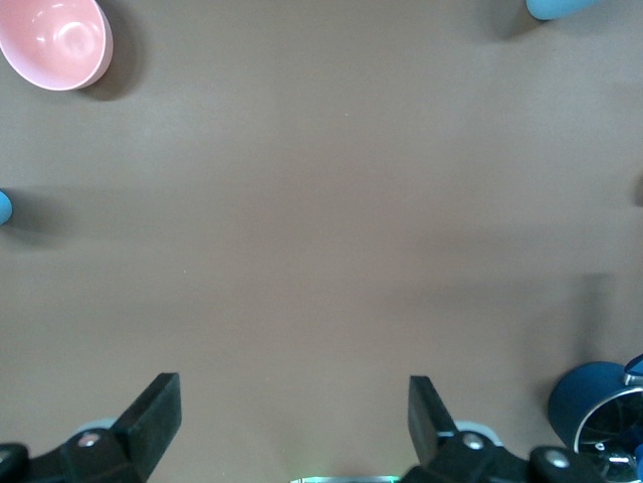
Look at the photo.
How far is point 313,392 from me, looking through this camera (m)? No need to be exact.
0.64 m
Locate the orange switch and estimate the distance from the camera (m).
Not in this picture
Has point 36,349 got more than 0.46 m of space between it and the camera?
Yes
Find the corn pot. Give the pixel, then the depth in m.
Corn pot not found
